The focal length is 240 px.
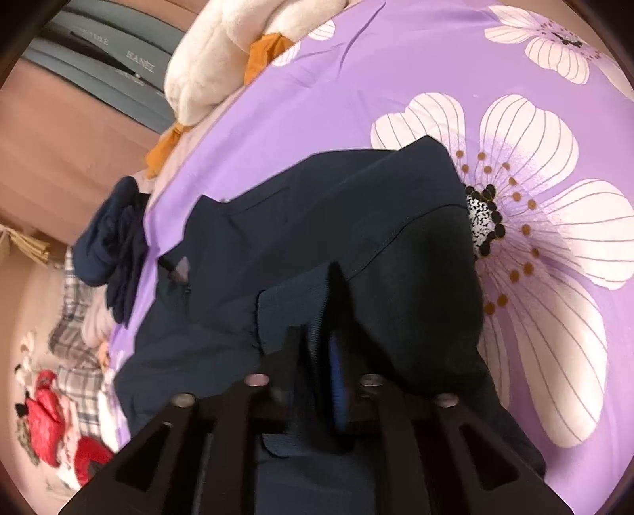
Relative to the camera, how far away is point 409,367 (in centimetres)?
9.3

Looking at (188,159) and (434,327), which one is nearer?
(434,327)

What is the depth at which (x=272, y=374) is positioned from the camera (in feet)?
0.263

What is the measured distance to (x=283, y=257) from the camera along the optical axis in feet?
0.551

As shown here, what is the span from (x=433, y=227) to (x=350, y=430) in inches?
3.41

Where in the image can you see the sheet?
(535, 119)

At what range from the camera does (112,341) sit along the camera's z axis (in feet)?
1.952

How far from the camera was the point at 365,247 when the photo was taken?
119mm

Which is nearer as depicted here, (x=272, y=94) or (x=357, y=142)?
(x=357, y=142)

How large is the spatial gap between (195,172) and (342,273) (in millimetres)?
359

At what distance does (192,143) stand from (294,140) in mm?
267

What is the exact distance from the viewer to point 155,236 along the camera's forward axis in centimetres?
41.9

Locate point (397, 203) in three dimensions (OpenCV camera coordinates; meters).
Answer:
(0.040, -0.033, 0.111)

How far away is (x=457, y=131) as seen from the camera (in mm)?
133

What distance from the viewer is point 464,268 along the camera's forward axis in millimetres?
91

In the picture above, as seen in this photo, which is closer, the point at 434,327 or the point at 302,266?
the point at 434,327

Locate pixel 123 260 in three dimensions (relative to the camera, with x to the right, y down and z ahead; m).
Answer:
(-0.415, -0.026, 0.412)

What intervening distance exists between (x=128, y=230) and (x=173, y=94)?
0.329 metres
